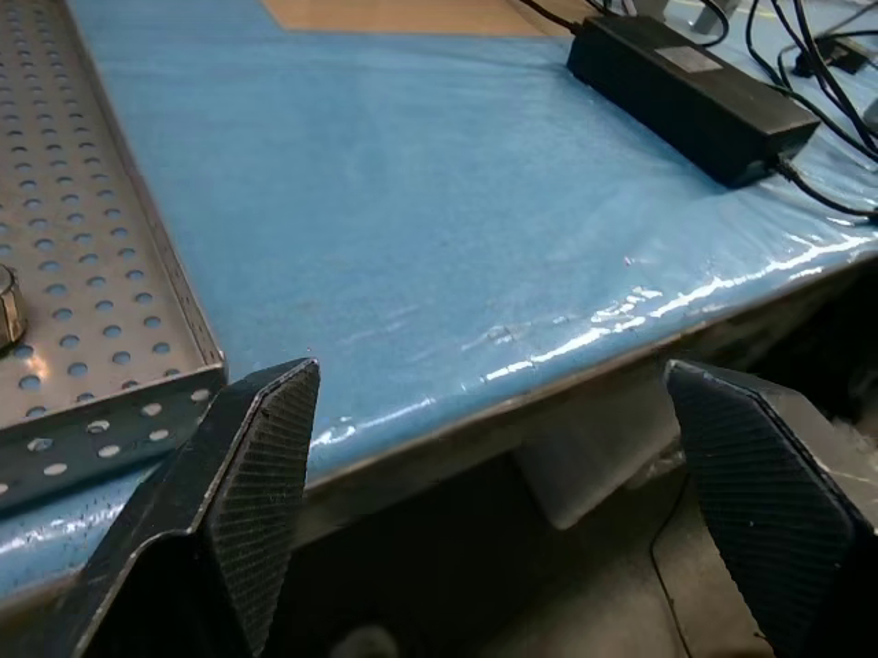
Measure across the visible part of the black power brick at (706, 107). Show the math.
Actual span: about 19.4 cm
Edges: (583, 23), (778, 157)
Span in pixels = sqrt((778 - 583)^2 + (157 - 23)^2) = 237 px
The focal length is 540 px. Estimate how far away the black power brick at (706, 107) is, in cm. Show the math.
Depth = focal length * actual span / span in pixels = 540 * 19.4 / 237 = 44.2 cm
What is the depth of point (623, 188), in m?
0.36
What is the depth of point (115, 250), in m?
0.21
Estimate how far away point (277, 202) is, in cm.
27.3
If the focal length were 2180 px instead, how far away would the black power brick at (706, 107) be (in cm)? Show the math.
Depth = focal length * actual span / span in pixels = 2180 * 19.4 / 237 = 178.4 cm
